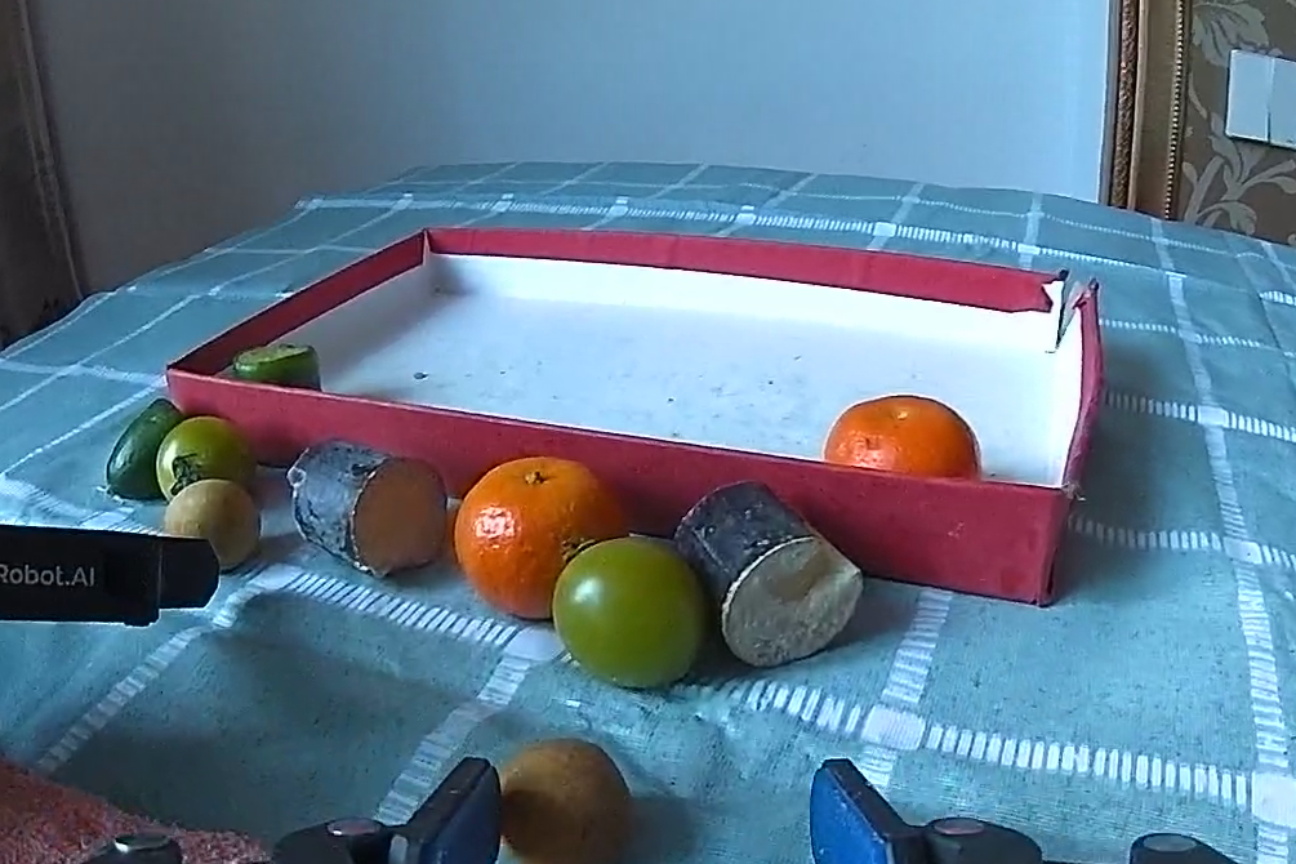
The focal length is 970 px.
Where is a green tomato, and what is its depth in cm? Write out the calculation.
Position in the image: (626, 606)
Edges: (552, 612), (707, 612)
Size in pixels = 707 - 552 = 155 px
Actual size ~ 3.5 cm
Depth = focal length * actual size / size in pixels = 970 * 3.5 / 155 = 21.9 cm
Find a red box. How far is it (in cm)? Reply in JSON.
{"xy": [468, 351], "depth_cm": 40.1}
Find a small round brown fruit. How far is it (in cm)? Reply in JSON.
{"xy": [569, 810], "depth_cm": 16.6}
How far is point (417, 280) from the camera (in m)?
0.46
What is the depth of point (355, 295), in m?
0.42
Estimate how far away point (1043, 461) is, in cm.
30.1
